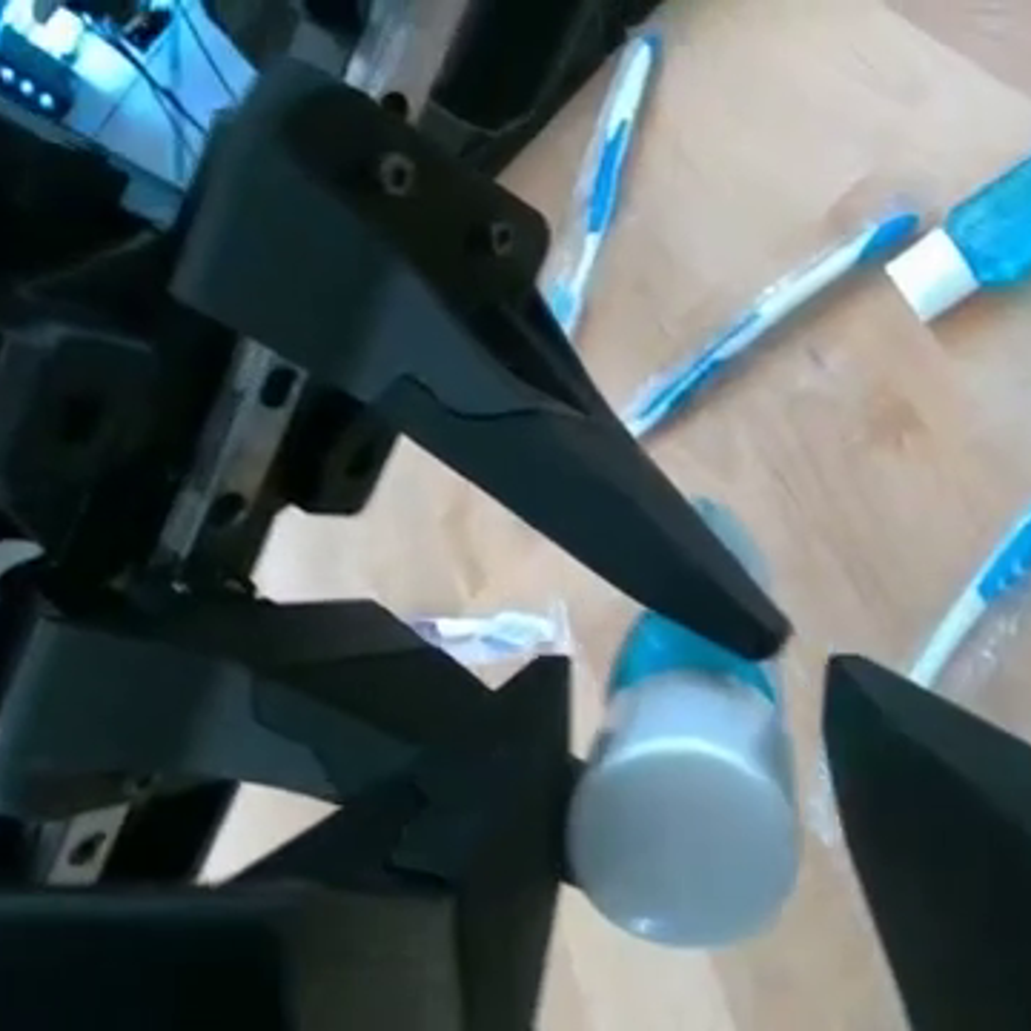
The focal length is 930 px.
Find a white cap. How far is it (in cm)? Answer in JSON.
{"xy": [932, 273], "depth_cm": 28.5}
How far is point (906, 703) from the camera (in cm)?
9.0
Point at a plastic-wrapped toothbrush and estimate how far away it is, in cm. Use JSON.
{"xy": [602, 173], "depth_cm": 43.3}
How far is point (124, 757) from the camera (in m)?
0.118
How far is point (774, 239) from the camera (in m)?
0.356
